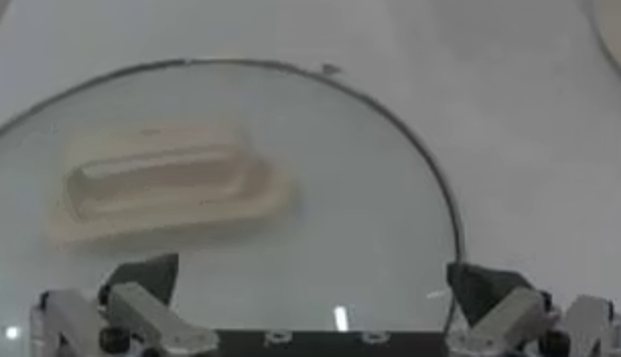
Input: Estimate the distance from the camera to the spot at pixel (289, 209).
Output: It's about 34.1 centimetres away.
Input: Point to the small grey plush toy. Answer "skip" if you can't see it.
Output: skip
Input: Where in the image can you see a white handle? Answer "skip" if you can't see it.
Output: (171, 183)
